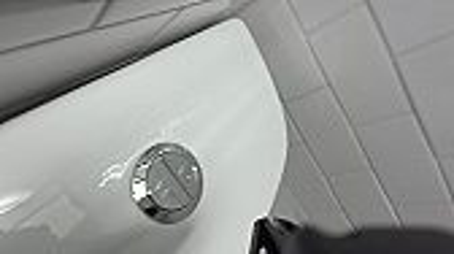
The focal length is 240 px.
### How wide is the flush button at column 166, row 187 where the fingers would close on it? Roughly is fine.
5 cm

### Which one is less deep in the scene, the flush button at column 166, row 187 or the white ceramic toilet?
the flush button

